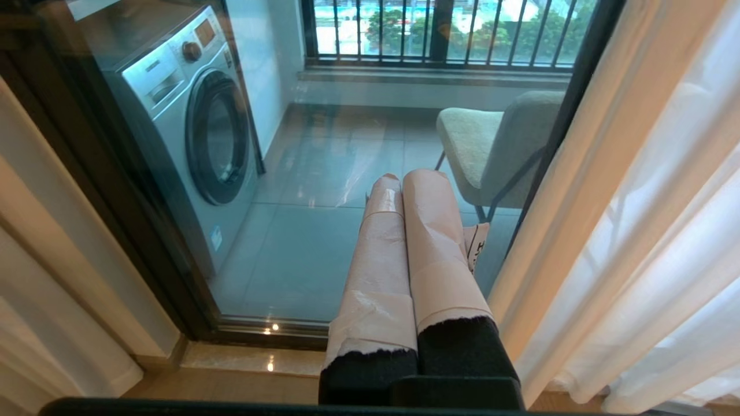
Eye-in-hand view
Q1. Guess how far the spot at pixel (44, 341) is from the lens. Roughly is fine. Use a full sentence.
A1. From the viewpoint of this photo, the spot at pixel (44, 341) is 894 mm away.

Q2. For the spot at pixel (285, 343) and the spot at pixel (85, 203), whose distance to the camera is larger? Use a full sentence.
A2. Depth comparison of the spot at pixel (285, 343) and the spot at pixel (85, 203): the farther is the spot at pixel (285, 343).

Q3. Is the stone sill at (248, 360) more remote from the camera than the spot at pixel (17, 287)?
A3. Yes.

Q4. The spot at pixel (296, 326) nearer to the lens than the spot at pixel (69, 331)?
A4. No.

